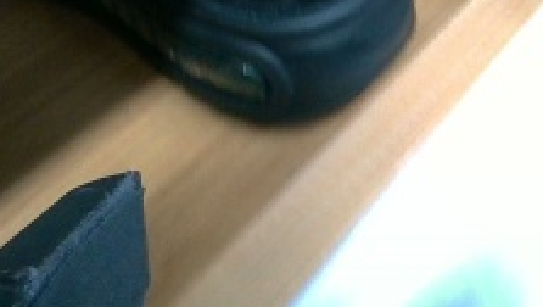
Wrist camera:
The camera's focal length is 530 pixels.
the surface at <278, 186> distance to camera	14 centimeters
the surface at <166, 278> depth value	13 centimeters
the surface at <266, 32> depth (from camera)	13 centimeters
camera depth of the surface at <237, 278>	13 centimeters
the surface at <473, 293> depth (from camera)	13 centimeters
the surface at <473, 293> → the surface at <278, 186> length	6 centimeters
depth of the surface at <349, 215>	14 centimeters
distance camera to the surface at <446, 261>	13 centimeters
